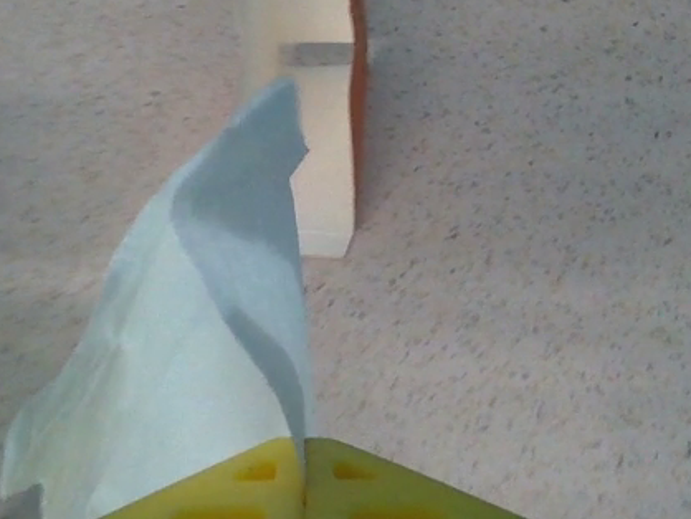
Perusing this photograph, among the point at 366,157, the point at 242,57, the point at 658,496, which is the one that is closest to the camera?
the point at 658,496

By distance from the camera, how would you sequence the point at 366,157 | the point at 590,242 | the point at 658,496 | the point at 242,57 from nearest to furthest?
the point at 658,496, the point at 590,242, the point at 366,157, the point at 242,57

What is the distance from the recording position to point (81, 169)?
1.284 feet

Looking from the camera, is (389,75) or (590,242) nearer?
(590,242)

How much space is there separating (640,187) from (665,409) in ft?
0.39

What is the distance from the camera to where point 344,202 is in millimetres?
358

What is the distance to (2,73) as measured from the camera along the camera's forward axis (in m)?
0.42

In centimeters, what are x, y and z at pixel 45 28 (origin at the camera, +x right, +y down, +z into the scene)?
(-20.9, -16.1, 42.9)

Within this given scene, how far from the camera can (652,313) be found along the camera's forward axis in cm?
34.5

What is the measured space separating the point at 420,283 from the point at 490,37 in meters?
0.17

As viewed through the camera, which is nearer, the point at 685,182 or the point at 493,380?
the point at 493,380

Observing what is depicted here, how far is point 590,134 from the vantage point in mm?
379

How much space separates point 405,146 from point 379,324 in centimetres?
10.8

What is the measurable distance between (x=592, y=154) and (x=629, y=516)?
0.621 ft

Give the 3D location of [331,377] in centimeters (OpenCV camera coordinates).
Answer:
(-0.8, 6.1, 34.2)

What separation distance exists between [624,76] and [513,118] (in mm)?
71

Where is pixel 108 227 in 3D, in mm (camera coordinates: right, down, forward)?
(-142, -19, 378)

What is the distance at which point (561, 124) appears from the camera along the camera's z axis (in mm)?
382

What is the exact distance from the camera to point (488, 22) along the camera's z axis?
0.41 meters

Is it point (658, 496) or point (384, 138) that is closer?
point (658, 496)

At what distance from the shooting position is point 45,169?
1.289 ft

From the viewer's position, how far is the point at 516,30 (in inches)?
15.94

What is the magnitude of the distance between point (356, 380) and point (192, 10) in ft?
0.88
